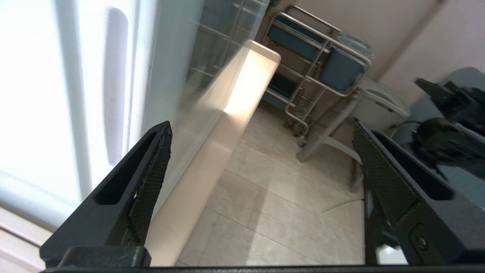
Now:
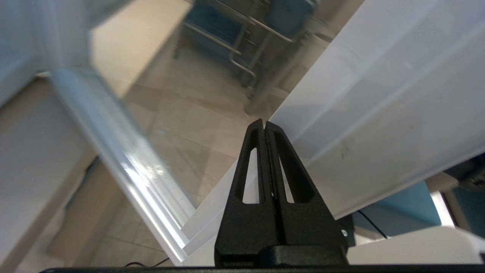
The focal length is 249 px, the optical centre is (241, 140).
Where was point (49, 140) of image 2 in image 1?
[204, 148]
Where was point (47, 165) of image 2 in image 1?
[205, 163]
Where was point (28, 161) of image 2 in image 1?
[194, 159]
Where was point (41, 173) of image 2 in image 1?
[202, 168]
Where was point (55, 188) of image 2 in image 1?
[212, 179]
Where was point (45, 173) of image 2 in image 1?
[205, 168]
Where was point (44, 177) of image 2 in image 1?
[205, 171]
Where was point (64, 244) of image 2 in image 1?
hidden
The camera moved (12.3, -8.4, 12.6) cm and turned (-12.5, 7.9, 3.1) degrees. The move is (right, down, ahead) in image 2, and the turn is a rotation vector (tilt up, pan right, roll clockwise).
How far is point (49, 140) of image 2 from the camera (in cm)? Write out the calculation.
Match in image 1: (204, 148)
Lens distortion: small
Corrected for the turn = (204, 148) rotated by (12.5, -7.9, -3.1) degrees = (166, 96)
Disparity in x = 166 - 49 = 117 px
Pixels from centre = 166 - 241 = -75 px
Depth = (focal length * move right - pixels from centre * move ahead) / disparity = (249 * 12.3 - (-75) * 12.6) / 117 = (3062.7 - (-945)) / 117 = 4007.7 / 117 = 34.3 cm
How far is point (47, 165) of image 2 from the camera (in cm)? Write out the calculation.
Match in image 1: (205, 163)
Lens distortion: small
Corrected for the turn = (205, 163) rotated by (12.5, -7.9, -3.1) degrees = (169, 111)
Disparity in x = 169 - 47 = 122 px
Pixels from centre = 169 - 241 = -72 px
Depth = (focal length * move right - pixels from centre * move ahead) / disparity = (249 * 12.3 - (-72) * 12.6) / 122 = (3062.7 - (-907.2)) / 122 = 3969.9 / 122 = 32.5 cm
